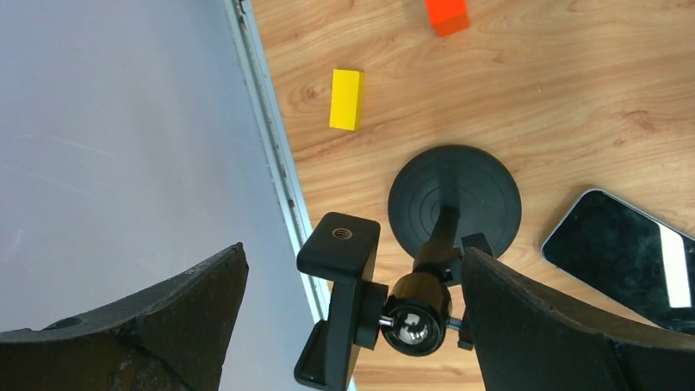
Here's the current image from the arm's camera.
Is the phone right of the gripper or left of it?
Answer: right
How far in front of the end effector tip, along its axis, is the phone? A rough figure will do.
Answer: 80 millimeters
